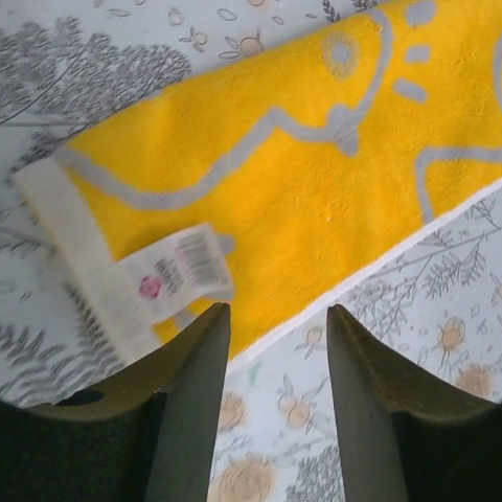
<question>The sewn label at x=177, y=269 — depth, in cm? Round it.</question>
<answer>20cm</answer>
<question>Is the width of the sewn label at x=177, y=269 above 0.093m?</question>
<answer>No</answer>
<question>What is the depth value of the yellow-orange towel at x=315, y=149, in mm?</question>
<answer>219mm</answer>
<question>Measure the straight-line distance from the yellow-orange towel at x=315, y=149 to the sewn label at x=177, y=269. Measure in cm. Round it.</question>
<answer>9cm</answer>
